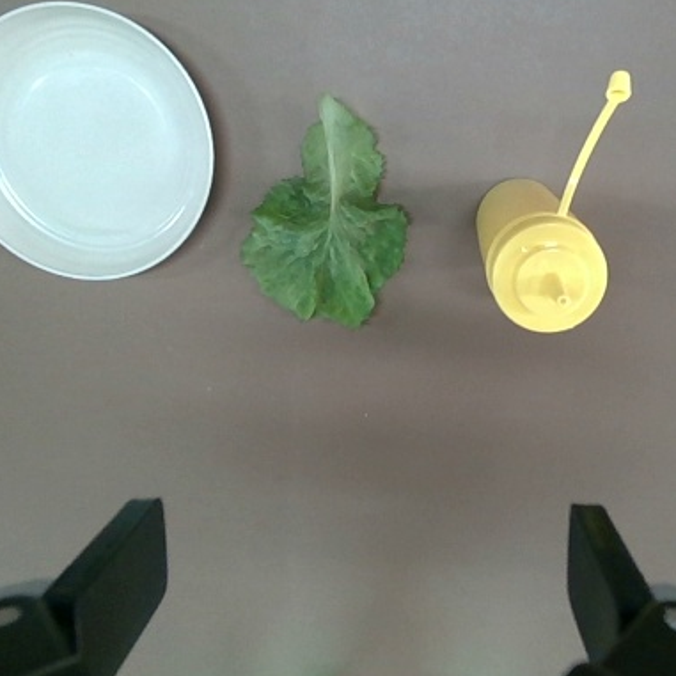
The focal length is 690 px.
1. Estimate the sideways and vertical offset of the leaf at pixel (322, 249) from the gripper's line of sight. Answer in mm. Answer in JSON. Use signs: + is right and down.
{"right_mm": -59, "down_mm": -35}
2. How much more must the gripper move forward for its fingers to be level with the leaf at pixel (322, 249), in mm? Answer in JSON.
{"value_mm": 361}
